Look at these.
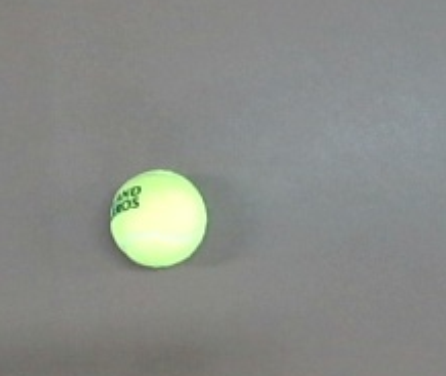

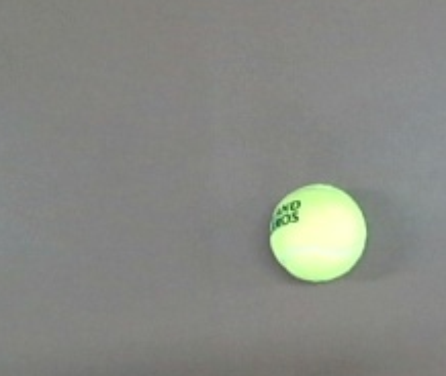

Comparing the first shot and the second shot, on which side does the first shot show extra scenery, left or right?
Right.
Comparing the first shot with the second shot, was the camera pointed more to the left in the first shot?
No.
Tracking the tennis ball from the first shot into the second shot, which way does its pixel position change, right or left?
Right.
